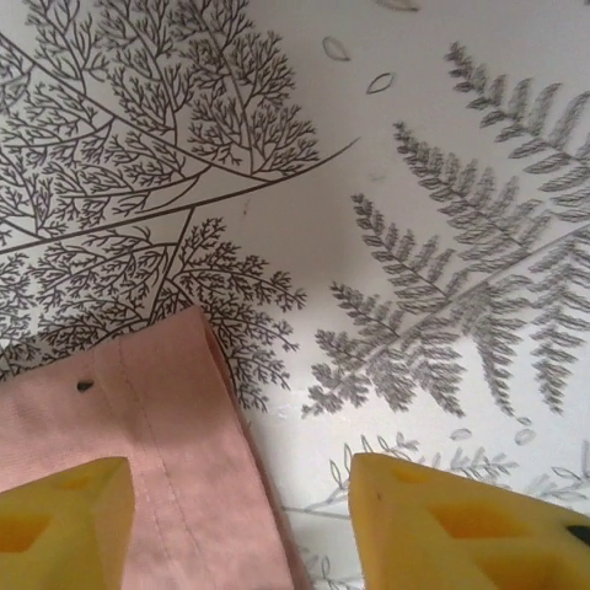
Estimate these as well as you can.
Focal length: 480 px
Would a move to the left bring the gripper in line with the pink fabric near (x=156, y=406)? True or false?
True
Along the gripper's forward direction, how far do the fingertips have left to the pink fabric (millimeters)?
19
